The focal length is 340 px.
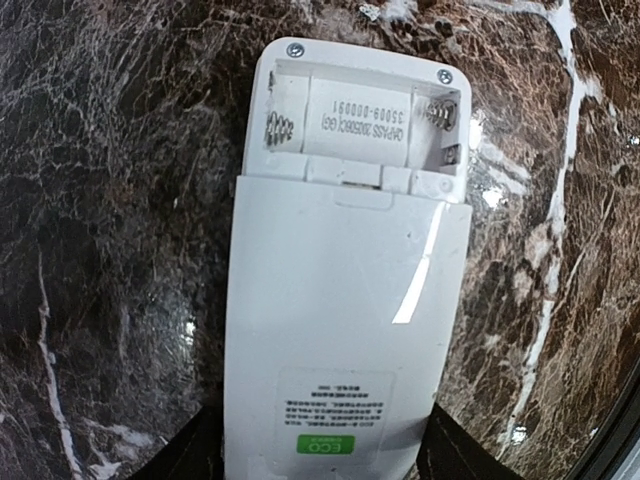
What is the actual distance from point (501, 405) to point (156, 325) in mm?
118

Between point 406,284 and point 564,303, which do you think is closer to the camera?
point 406,284

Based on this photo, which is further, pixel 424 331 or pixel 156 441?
pixel 156 441

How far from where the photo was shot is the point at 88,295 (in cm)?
8.8

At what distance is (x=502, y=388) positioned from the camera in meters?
0.099

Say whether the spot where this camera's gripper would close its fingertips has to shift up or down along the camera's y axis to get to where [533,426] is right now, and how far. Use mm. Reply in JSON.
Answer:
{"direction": "down", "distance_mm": 20}

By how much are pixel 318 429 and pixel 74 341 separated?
8.1cm

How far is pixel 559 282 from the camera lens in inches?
3.75

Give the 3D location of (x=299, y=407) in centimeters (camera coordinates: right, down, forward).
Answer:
(-0.3, 3.9, 7.5)

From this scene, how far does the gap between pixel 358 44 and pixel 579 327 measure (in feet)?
0.405

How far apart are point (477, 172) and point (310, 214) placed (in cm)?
5.3

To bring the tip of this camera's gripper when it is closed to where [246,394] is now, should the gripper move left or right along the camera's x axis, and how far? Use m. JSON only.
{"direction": "left", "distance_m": 0.018}

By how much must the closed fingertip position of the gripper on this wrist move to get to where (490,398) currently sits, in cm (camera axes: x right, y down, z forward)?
(5.9, 0.0, 0.7)

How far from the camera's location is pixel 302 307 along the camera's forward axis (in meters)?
0.073

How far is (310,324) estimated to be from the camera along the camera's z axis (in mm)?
73

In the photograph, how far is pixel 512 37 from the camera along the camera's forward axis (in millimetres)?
85

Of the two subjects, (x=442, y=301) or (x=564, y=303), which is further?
(x=564, y=303)

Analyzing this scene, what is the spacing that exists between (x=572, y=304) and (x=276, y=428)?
0.350 ft

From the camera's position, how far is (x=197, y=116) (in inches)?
3.31

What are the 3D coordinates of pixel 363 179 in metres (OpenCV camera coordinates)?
(0.011, -0.013, 0.071)

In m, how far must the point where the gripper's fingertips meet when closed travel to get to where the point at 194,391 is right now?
0.039

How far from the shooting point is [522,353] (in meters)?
0.098

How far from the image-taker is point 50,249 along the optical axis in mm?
86

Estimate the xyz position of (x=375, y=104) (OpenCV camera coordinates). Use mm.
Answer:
(16, -33, 79)

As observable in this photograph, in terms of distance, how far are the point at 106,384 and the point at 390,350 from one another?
0.294 feet
